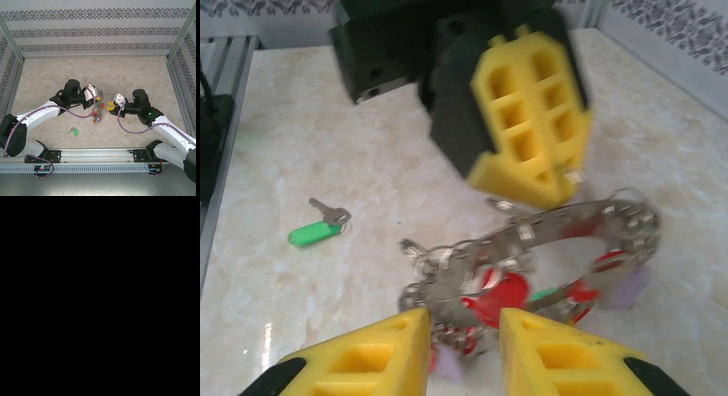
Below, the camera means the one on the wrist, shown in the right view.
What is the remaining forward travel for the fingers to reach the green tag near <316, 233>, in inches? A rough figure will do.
8 inches.
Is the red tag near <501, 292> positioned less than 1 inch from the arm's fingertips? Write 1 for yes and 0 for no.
0
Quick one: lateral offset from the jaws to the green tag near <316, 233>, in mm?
Left by 142 millimetres.
